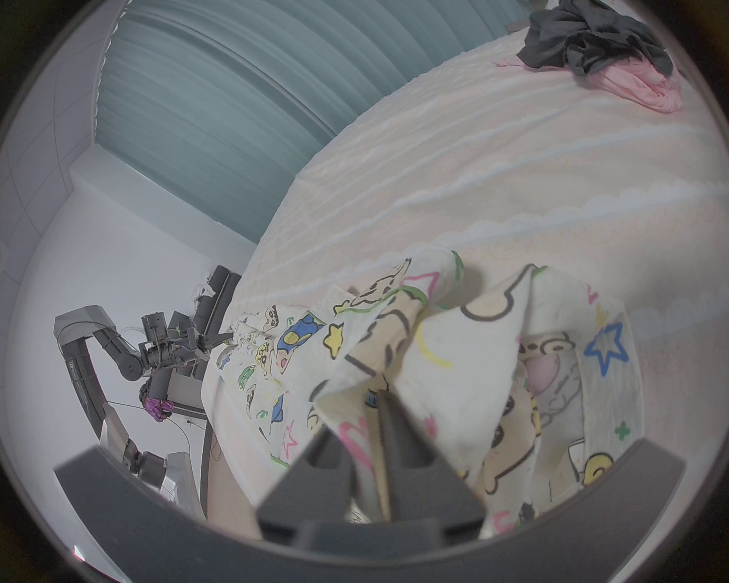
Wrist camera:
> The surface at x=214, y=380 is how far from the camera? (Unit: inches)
Roughly 18.3 inches.
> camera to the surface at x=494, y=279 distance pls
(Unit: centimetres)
Approximately 10.6 centimetres.
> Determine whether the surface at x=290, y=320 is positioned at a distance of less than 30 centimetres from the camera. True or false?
True.
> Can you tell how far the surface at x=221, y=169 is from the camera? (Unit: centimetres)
Somewhere near 133.8 centimetres.
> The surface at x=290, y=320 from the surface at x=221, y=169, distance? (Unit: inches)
My estimate is 77.5 inches.
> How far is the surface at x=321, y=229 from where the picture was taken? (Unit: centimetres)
Approximately 35.0 centimetres.
